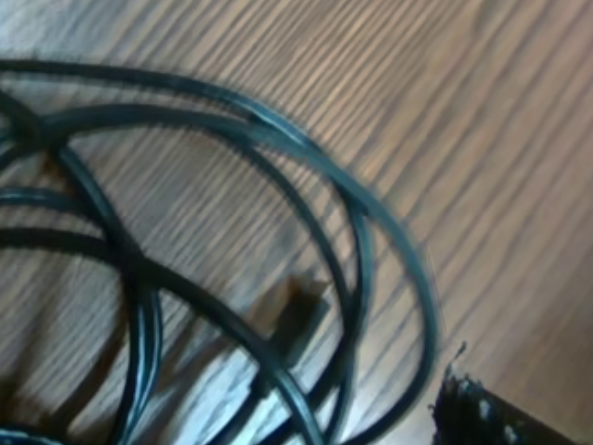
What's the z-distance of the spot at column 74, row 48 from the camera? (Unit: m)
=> 0.154 m.
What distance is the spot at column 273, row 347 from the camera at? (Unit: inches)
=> 7.4 in.
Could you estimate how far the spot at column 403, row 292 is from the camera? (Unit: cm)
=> 20.8 cm.
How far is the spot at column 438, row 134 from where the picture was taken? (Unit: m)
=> 0.207 m.
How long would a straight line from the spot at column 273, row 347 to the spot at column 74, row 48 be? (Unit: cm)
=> 10.7 cm.
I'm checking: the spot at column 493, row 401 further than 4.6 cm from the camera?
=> Yes.
